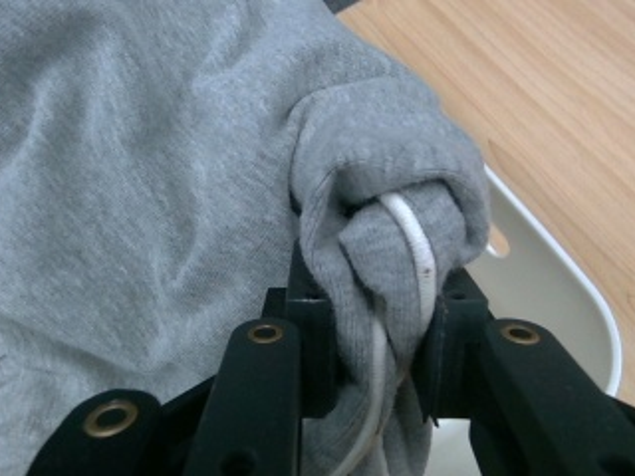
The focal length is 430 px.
What distance separates the point at (x=610, y=215) from the camera in cm?
Approximately 26.1 centimetres.
When you look at this photo, can you tell me which of the two, the point at (x=366, y=379) or the point at (x=70, y=217), is positioned farther away from the camera that took it?
The point at (x=70, y=217).
Tell me how far into the scene the point at (x=314, y=28) sits, measured from the camera. [cm]
Approximately 11.3 centimetres.
How far does the point at (x=84, y=74) lie from the point of view of this shot in cm?
Approximately 11.9 centimetres.
The point at (x=564, y=112) and the point at (x=366, y=379): distance in cm?
Approximately 28.7 centimetres.
Does the point at (x=564, y=112) or the point at (x=219, y=324) sit farther from the camera?
The point at (x=564, y=112).
